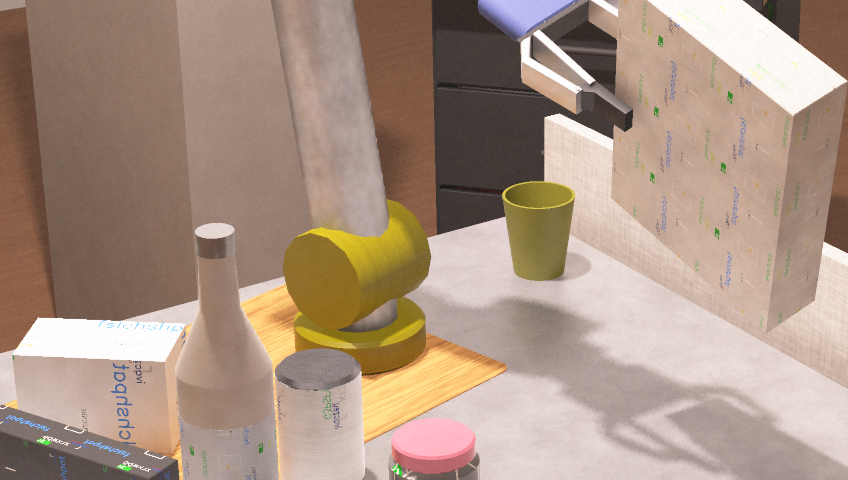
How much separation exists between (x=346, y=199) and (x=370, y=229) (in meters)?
0.039

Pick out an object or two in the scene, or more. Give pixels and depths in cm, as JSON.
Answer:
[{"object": "jar", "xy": [434, 451], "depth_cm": 165.6}, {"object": "can", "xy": [320, 416], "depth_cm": 183.8}]

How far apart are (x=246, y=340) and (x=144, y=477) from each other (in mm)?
165

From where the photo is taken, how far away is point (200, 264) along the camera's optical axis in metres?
1.653

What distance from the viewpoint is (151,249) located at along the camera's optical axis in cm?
328.1

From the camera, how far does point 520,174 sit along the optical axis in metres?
3.363

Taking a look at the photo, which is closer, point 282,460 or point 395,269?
point 282,460

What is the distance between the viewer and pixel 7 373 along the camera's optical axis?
2108 mm

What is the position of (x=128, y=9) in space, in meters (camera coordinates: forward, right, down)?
(3.142, -0.427, -0.333)

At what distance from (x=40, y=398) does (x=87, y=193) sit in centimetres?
154.0

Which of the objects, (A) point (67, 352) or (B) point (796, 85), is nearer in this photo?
(B) point (796, 85)

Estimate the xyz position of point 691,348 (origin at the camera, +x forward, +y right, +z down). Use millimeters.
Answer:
(2123, 261, 106)

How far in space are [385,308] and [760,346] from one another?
1.209 ft

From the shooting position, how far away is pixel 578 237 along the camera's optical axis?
2433 millimetres

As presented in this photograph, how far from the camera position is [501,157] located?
11.031 feet

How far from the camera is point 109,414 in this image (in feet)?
6.368

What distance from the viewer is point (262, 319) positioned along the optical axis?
2203mm

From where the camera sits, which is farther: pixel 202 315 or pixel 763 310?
pixel 763 310
